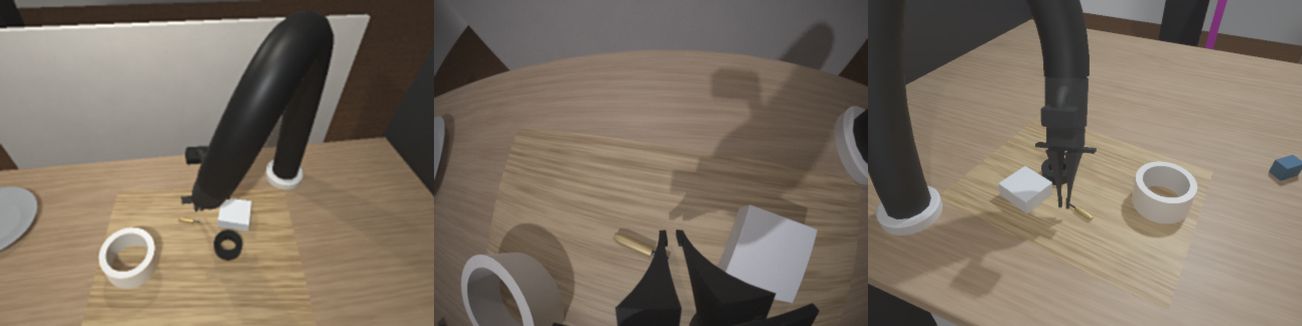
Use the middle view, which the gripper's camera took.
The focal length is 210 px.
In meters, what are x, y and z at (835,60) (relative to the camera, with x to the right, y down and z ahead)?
(0.598, -0.331, 0.427)

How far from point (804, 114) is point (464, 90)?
533 mm

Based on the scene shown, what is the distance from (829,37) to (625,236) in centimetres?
70.6

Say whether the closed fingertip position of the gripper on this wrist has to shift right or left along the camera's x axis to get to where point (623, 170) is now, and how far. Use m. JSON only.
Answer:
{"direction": "left", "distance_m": 0.038}

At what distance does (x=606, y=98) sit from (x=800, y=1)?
530 mm

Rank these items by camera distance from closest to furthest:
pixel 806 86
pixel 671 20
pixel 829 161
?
pixel 829 161, pixel 806 86, pixel 671 20

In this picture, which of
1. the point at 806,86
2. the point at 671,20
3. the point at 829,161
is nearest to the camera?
the point at 829,161

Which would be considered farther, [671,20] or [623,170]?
[671,20]

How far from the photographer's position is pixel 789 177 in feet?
0.524

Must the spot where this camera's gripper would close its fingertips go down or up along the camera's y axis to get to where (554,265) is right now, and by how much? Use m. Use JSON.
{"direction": "down", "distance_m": 0.044}

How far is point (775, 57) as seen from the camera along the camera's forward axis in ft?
1.666

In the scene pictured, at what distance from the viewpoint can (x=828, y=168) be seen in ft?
0.512

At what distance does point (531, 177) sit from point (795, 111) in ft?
0.929

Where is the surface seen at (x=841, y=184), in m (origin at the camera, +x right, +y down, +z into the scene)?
(0.196, 0.022, 0.149)

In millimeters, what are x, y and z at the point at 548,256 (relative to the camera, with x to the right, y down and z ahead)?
(-96, 87, 164)

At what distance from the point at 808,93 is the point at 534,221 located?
1.066ft

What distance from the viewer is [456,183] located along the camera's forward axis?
0.204m

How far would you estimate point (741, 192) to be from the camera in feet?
0.533

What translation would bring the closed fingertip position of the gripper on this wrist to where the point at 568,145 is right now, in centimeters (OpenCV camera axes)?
(-9.6, -6.7, 5.1)

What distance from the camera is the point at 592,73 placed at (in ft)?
0.720

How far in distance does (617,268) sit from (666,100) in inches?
6.25

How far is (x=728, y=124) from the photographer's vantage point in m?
0.182

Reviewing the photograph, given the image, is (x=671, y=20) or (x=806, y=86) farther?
(x=671, y=20)

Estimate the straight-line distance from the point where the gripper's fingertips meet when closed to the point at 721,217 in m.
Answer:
0.046

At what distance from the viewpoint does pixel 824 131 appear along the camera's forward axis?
167 mm

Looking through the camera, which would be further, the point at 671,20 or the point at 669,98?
the point at 671,20

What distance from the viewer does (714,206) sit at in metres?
0.162
